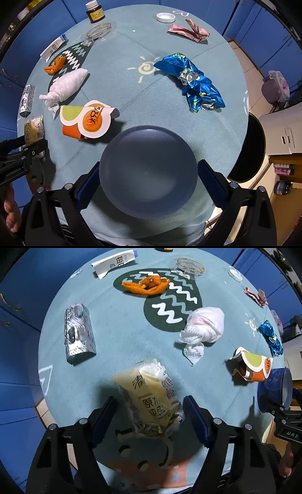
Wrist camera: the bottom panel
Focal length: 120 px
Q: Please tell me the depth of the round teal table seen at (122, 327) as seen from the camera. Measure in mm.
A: The round teal table seen at (122, 327) sits about 132 millimeters away.
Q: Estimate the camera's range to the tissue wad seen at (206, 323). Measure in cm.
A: Maybe 10.9 centimeters.
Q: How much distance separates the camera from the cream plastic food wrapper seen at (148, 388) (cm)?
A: 9.6 centimeters from the camera.
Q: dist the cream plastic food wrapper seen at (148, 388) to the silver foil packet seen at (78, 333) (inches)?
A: approx 3.8 inches
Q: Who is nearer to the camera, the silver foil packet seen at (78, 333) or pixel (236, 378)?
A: The silver foil packet seen at (78, 333).
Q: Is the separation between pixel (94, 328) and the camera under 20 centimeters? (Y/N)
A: Y
